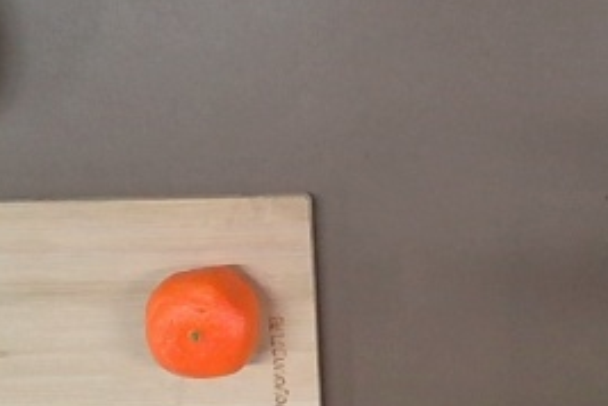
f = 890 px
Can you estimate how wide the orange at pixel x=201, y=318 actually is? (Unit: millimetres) 71 millimetres
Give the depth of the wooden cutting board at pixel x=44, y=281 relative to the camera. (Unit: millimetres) 609 millimetres
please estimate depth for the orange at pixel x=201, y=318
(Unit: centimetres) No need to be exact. 55 centimetres
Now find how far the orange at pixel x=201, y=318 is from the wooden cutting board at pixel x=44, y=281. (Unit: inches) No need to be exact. 5 inches
